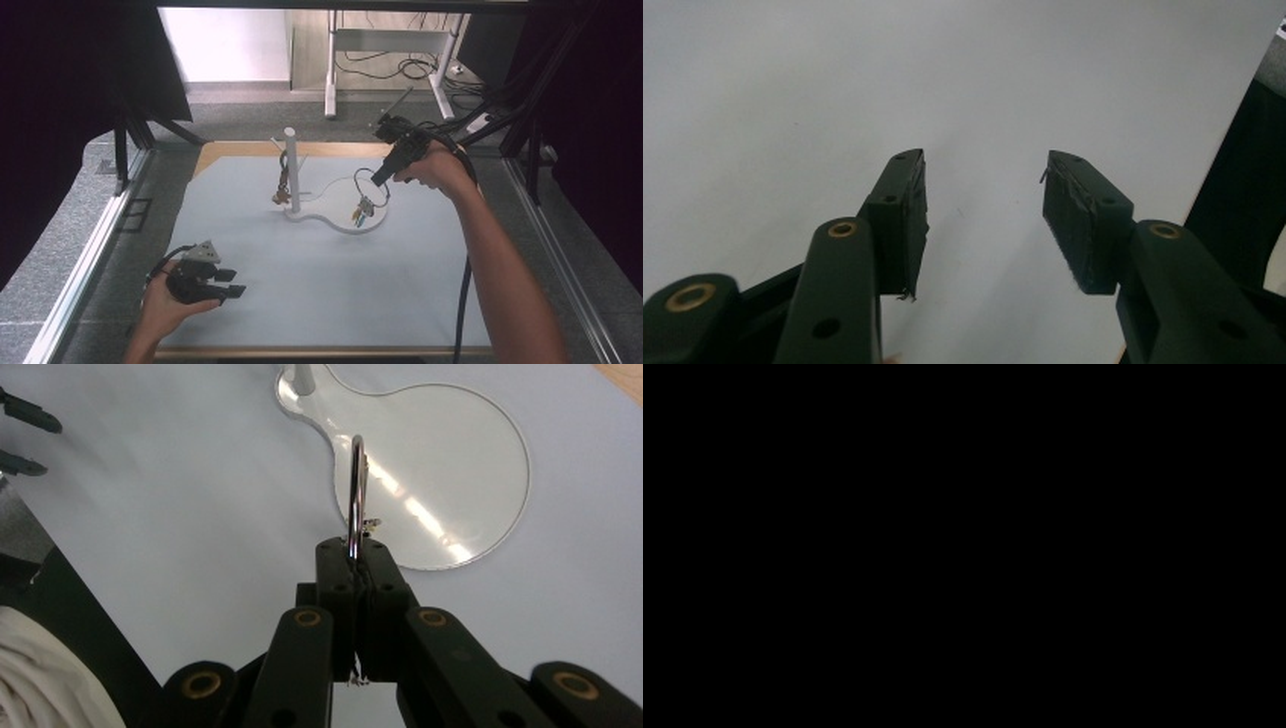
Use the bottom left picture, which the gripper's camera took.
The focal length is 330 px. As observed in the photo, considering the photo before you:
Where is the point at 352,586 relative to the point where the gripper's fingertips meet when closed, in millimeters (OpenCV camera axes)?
(-1, 4, -27)

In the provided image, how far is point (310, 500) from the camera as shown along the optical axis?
1.054 ft

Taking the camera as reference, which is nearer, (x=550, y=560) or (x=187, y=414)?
(x=550, y=560)

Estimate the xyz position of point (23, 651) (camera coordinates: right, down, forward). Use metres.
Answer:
(-0.378, 0.135, 0.417)

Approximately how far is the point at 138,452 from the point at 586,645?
0.466 m

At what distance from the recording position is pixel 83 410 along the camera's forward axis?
14.23 inches

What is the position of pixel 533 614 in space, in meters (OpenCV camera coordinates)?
(0.186, 0.061, 0.287)

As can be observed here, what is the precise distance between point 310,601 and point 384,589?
0.022 meters

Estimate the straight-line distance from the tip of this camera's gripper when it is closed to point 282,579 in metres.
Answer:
0.216

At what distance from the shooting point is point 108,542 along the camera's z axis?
0.352 m

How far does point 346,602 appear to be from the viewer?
0.269 feet

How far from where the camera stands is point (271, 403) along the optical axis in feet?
1.085

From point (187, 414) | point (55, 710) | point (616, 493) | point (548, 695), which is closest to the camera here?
point (548, 695)

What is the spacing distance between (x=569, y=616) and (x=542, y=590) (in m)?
0.031

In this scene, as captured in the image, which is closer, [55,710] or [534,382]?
[534,382]

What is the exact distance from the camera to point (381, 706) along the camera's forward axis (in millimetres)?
304

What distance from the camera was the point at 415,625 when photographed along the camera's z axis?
7.0 cm

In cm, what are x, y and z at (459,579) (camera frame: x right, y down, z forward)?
(12.5, 3.1, 29.8)

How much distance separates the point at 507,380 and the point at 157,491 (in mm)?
358

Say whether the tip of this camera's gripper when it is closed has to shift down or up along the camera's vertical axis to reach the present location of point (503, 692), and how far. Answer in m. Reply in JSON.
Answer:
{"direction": "down", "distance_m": 0.016}

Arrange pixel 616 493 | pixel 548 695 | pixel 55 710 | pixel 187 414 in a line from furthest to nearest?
pixel 55 710 → pixel 187 414 → pixel 616 493 → pixel 548 695

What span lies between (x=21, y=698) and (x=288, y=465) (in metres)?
0.425

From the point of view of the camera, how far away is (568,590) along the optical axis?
284 mm

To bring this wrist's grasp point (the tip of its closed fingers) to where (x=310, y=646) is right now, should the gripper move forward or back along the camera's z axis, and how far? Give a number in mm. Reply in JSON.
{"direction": "back", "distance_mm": 48}

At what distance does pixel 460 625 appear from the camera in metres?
0.070

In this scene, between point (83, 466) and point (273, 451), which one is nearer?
point (273, 451)
